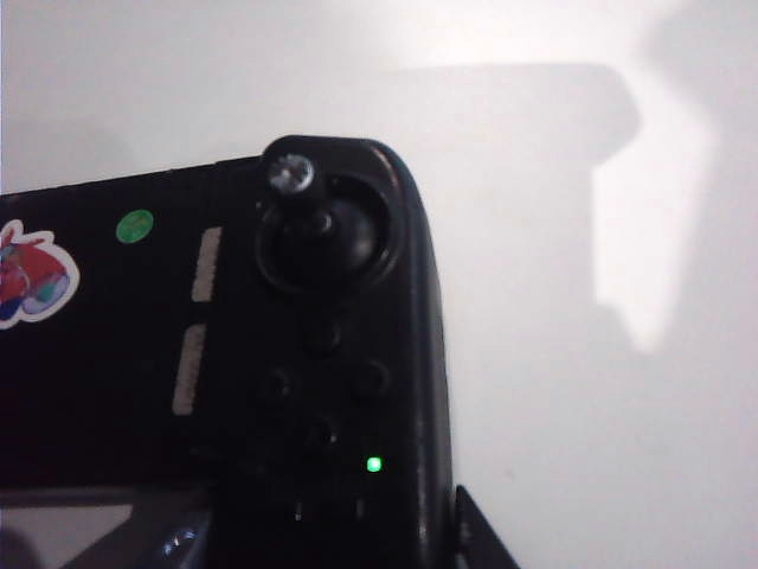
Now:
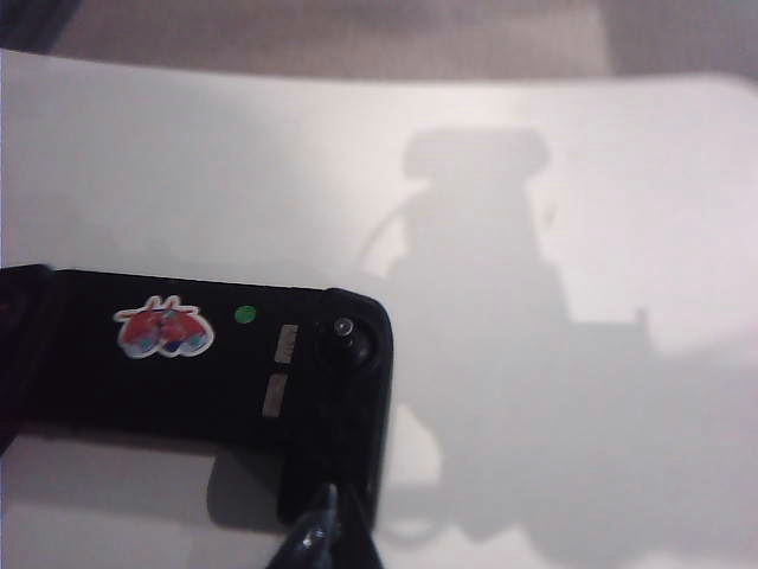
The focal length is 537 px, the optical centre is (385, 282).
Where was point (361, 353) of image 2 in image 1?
[360, 247]
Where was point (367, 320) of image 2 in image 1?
[358, 175]
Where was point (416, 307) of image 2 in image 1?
[463, 167]
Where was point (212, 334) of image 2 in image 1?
[76, 274]
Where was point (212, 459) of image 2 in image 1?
[127, 508]
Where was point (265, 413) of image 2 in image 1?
[177, 408]
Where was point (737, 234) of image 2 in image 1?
out of view
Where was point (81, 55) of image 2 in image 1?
hidden
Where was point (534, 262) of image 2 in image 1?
[673, 41]
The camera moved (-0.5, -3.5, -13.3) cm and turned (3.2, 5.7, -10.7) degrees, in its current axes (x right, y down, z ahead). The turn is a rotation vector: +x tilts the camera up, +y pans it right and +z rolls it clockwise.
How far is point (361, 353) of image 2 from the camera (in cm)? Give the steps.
In image 1: (360, 247)
Lens distortion: small
Without the rotation = (360, 247) rotated by (-3.2, -5.7, 10.7) degrees = (311, 268)
Shift in y = 268 − 353 = -85 px
Pixels from centre = 268 − 282 = -14 px
Depth = (focal length × move down − pixels from centre × move ahead) / shift = (537 × (-3.5) − (-14) × (-13.3)) / (-85) = (-1879.5 − 186.2) / (-85) = -2065.7 / (-85) = 24.3 cm
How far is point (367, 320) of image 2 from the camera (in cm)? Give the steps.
In image 1: (358, 175)
Lens distortion: small
Without the rotation = (358, 175) rotated by (-3.2, -5.7, 10.7) degrees = (322, 197)
Shift in y = 197 − 320 = -123 px
Pixels from centre = 197 − 282 = -85 px
Depth = (focal length × move down − pixels from centre × move ahead) / shift = (537 × (-3.5) − (-85) × (-13.3)) / (-123) = (-1879.5 − 1130.5) / (-123) = -3010 / (-123) = 24.5 cm
